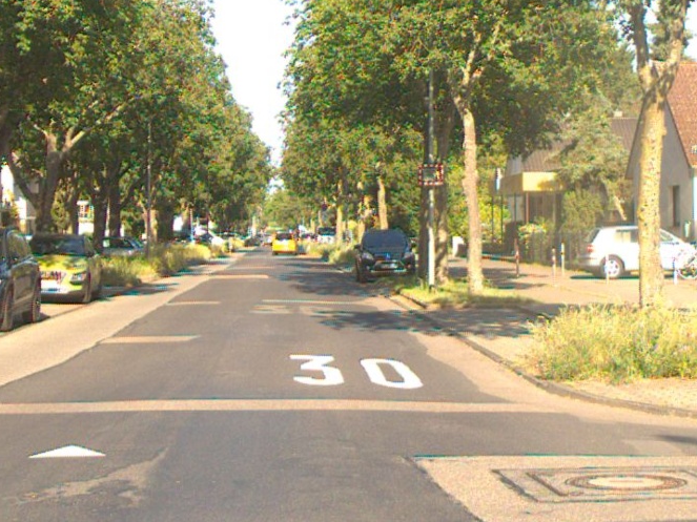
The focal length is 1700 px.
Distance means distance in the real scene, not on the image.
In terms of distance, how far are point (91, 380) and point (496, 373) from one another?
4.49 meters

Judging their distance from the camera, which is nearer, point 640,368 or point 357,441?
point 357,441

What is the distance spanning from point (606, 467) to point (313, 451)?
2.05 meters

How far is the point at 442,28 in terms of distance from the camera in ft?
118

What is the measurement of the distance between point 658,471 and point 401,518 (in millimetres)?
2350

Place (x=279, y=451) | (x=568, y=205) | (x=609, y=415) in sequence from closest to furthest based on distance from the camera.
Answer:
(x=279, y=451) < (x=609, y=415) < (x=568, y=205)

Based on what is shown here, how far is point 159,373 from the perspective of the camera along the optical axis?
1829cm

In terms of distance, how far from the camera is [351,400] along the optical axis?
15312 millimetres

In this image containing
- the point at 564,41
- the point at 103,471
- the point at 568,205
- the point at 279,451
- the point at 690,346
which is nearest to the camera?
the point at 103,471

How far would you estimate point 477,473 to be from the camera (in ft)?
34.4

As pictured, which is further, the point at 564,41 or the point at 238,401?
the point at 564,41

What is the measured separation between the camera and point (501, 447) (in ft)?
38.3

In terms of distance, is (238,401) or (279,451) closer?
(279,451)

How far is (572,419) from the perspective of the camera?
13.9 metres

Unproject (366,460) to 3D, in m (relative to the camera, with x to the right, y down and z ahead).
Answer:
(0.11, 1.22, 10.98)

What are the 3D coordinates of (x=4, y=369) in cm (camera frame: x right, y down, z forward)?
(-397, 119, 1963)

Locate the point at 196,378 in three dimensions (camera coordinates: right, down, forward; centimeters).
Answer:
(-157, 116, 1755)

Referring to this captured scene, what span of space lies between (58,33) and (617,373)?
65.7 ft

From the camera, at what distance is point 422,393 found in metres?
16.3

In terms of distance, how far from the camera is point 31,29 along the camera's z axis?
30.6 m

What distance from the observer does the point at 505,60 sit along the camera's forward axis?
137 feet

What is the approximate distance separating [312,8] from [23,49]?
6.99 metres

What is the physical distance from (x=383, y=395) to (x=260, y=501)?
21.9 feet
